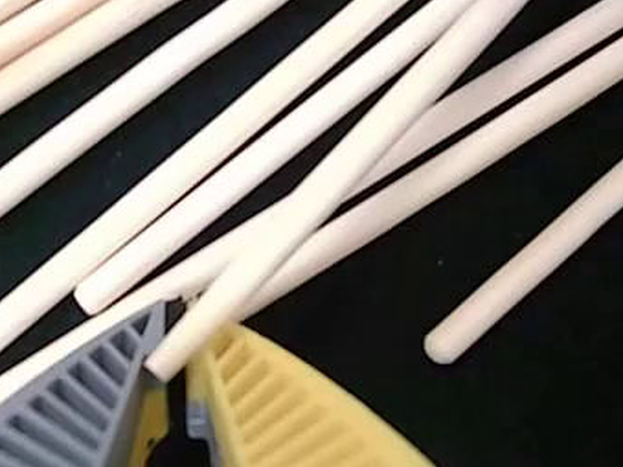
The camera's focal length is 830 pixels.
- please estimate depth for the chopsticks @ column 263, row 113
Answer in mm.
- Roughly 128 mm.
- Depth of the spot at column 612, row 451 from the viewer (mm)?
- Somewhere near 140 mm.
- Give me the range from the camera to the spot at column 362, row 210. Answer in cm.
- Close to 13.0 cm.
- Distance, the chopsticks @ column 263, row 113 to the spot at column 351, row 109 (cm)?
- approx 1.4 cm
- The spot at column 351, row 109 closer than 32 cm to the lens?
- yep
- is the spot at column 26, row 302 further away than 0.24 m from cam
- nope
